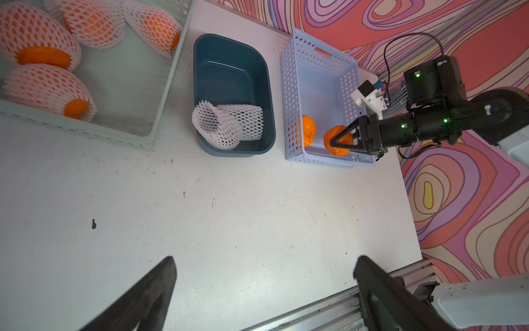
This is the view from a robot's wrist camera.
If the camera wanted to lean toward the green basket at pixel <125, 75>, which way would it lean, left or right? left
If this image were projected onto a see-through screen, is the green basket at pixel <125, 75> on the left or right for viewers behind the screen? right
